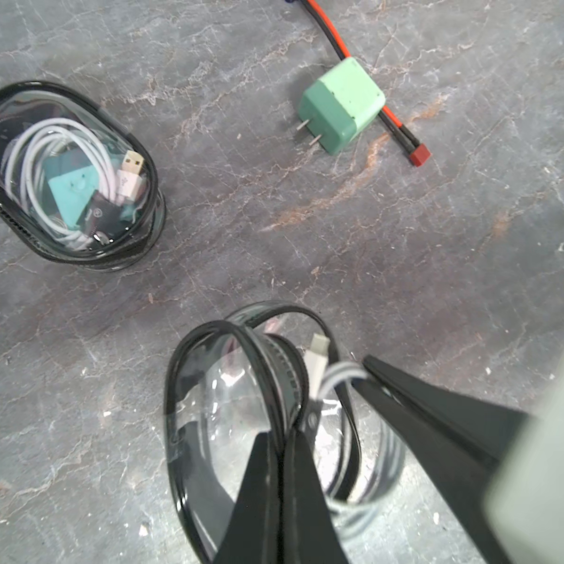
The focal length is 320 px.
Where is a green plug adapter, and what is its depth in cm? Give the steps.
Pixel: (344, 100)
Edges: (316, 80), (360, 131)
Apparent size = √((360 - 316)² + (131 - 80)²) = 67 px
Real size ≈ 4.3 cm
Depth = focal length × real size / apparent size = 320 × 4.3 / 67 = 20.5 cm
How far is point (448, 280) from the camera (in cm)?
23.6
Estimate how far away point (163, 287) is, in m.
0.21
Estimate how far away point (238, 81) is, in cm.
22.9
